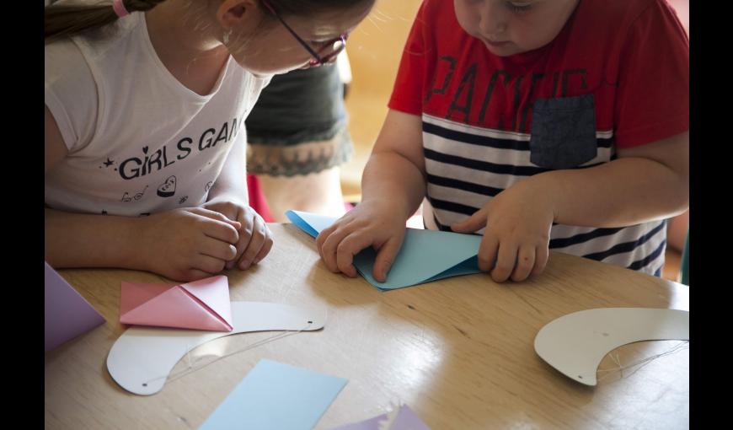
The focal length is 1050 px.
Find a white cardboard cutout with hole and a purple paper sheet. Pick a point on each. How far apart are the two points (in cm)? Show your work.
White cardboard cutout with hole: pixel (171, 346), depth ~ 91.3 cm
Purple paper sheet: pixel (65, 311), depth ~ 90.6 cm
Gap in the image plane ~ 9.5 cm
Depth gap = 91.3 - 90.6 = 0.7 cm
Total distance = sqrt(gap in the image plane**2 + depth gap**2) = sqrt(9.5**2 + 0.7**2) = 9.5 cm
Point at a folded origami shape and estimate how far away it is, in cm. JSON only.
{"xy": [410, 256], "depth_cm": 106.2}
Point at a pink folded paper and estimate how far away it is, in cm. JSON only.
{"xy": [179, 304], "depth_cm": 96.0}
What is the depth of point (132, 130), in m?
1.067
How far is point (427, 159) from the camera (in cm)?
128.7
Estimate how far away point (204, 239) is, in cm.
103.2
